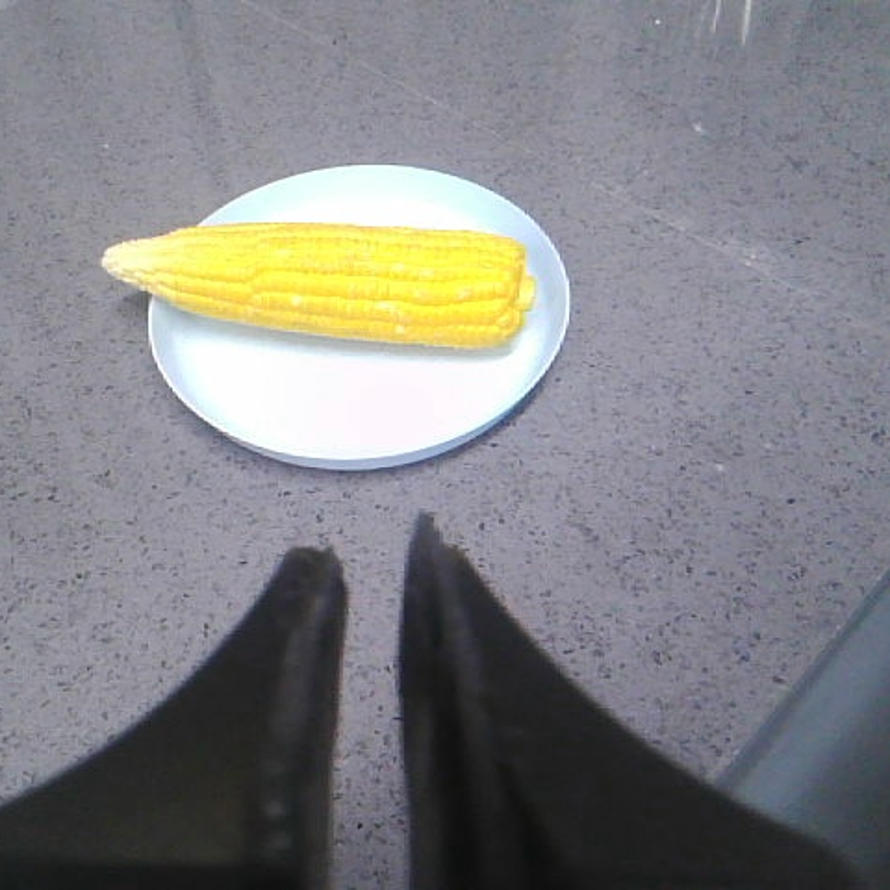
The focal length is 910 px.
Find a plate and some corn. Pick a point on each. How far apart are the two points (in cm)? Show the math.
Plate: at (306, 399), depth ~ 38.0 cm
Corn: at (330, 279), depth ~ 36.7 cm
Offset across the image ~ 5.0 cm
Depth offset = 38.0 - 36.7 = 1.3 cm
Total distance = sqrt(offset across the image**2 + depth offset**2) = sqrt(5.0**2 + 1.3**2) = 5.2 cm
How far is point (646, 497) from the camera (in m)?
0.344
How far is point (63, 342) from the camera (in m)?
0.419
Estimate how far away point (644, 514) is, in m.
0.339
